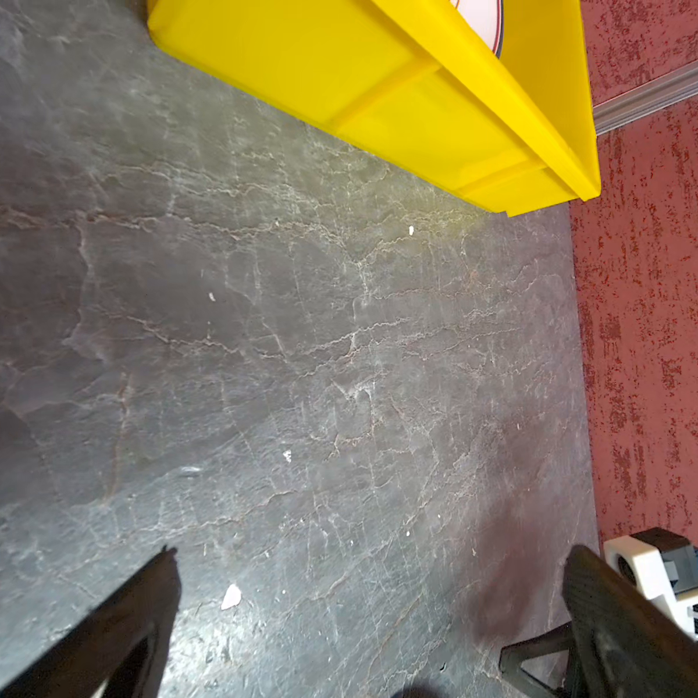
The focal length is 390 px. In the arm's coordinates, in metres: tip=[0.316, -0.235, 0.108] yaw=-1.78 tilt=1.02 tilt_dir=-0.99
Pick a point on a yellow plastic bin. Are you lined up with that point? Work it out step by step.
Yellow plastic bin: pixel (382, 71)
Going straight down, the gripper lands at: (189, 512)
Gap right in the image ~ 0.043 m
Gap up in the image ~ 0.182 m
Image right, in the arm's axes = (cos(yaw), sin(yaw)) = (cos(-1.78), sin(-1.78)) = (-0.208, -0.978)
Image up, in the arm's axes = (-sin(yaw), cos(yaw)) = (0.978, -0.208)
Move = gap right * image right + gap up * image up = 0.043 * (-0.208, -0.978) + 0.182 * (0.978, -0.208) = (0.169, -0.080) m
New position = tip + move = (0.316, -0.235) + (0.169, -0.080) = (0.485, -0.315) m
Distance to move = sqrt(0.169**2 + (-0.080)**2) = 0.187 m
Lined up (within 0.02 m)? 0.187 >= 0.02, so no
